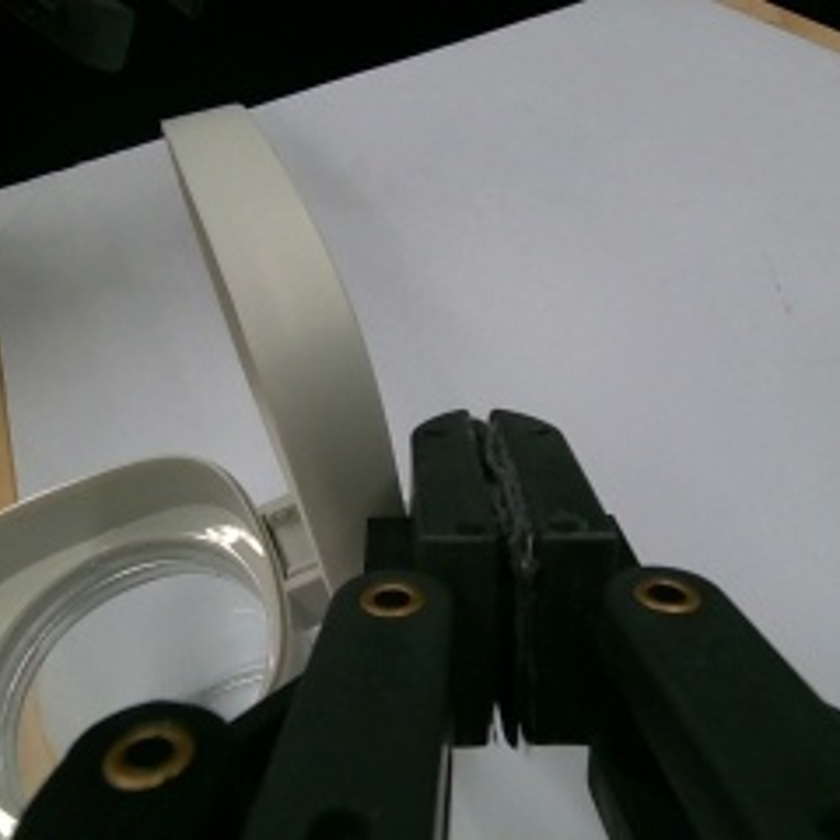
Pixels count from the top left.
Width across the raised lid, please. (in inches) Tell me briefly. Maybe 0.6 inches.
